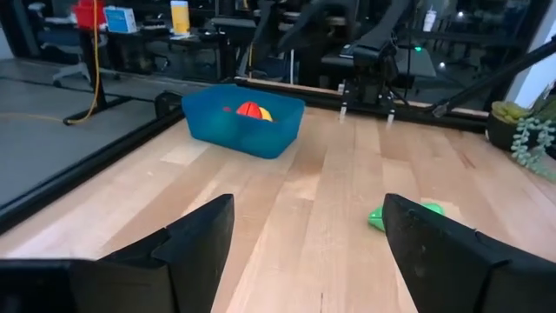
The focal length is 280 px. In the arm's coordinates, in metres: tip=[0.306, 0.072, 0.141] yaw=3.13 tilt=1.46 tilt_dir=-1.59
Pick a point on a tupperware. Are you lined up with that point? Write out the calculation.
Tupperware: at (243, 121)
Where the gripper would land if lowered vertically: below the picture
Error right in the picture ≈ -0.062 m
Error up in the picture ≈ 0.314 m
Picture right, in the arm's axes = (cos(yaw), sin(yaw)) = (cos(3.13), sin(3.13)) = (-1.000, 0.012)
Picture up, in the arm's axes = (-sin(yaw), cos(yaw)) = (-0.012, -1.000)
Move = error right × picture right + error up × picture up = -0.062 × (-1.000, 0.012) + 0.314 × (-0.012, -1.000) = (0.058, -0.315) m
Target = tip + move = (0.306, 0.072) + (0.058, -0.315) = (0.364, -0.243) m
Distance to move = √(0.058² + (-0.315)²) = 0.320 m
Lined up (within 0.02 m)? 0.320 ≥ 0.02, so no
